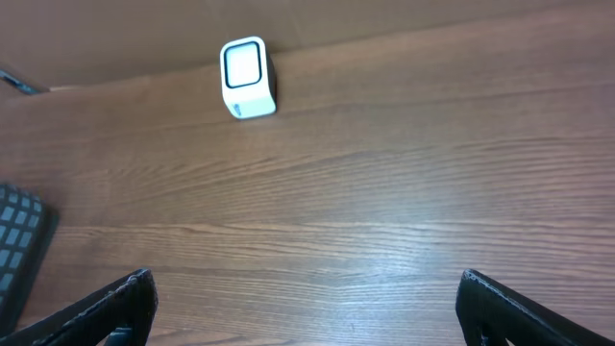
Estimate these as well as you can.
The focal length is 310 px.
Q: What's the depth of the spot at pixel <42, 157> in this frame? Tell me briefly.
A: Relative to the camera, the spot at pixel <42, 157> sits at a depth of 736 mm.
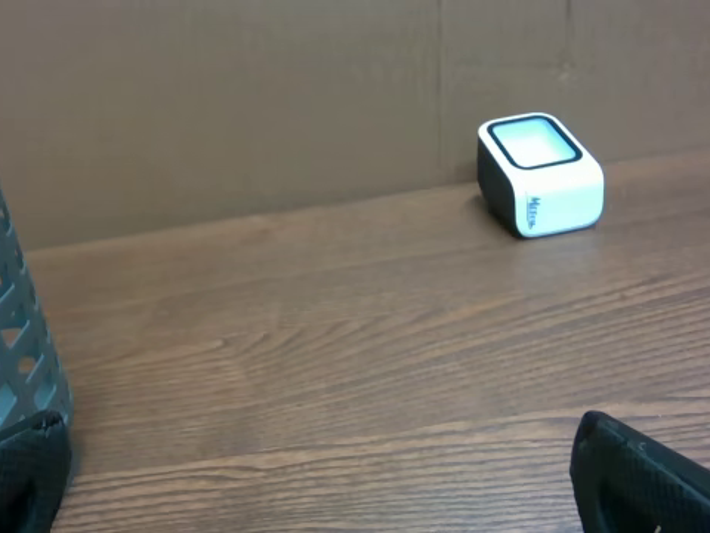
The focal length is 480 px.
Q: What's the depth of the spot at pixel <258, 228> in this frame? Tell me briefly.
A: Relative to the camera, the spot at pixel <258, 228> sits at a depth of 585 mm.
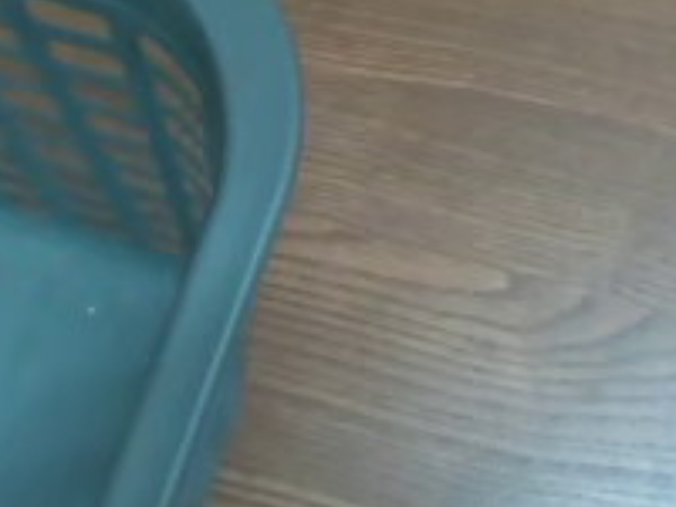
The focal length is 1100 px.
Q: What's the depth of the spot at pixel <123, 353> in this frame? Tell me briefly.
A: Relative to the camera, the spot at pixel <123, 353> sits at a depth of 506 mm.
